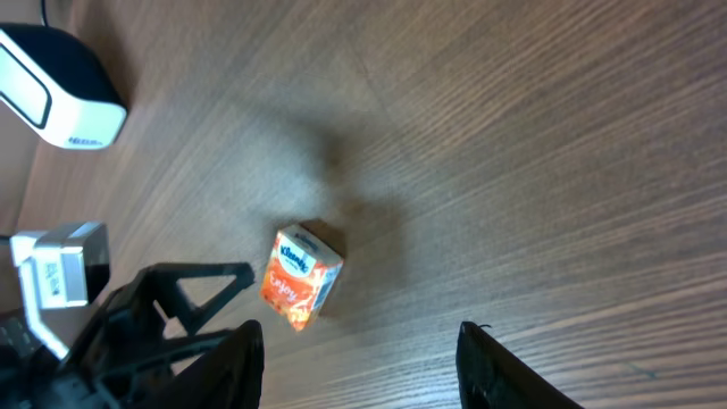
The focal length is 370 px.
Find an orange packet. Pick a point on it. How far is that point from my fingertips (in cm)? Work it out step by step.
Where the fingertips would meet: at (359, 339), depth ≈ 9.5 cm
Orange packet: at (303, 266), depth ≈ 28.2 cm
Ahead = object depth - fingertip depth = 28.2 - 9.5 = 18.7 cm
Right of the fingertips ≈ -4.3 cm
Down from the fingertips ≈ 1.3 cm
Distance = sqrt(ahead^2 + right^2 + down^2) = sqrt(18.7^2 + (-4.3)^2 + 1.3^2) = 19.2 cm
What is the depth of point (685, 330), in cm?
18.2
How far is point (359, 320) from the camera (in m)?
0.302
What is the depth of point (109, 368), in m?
0.189
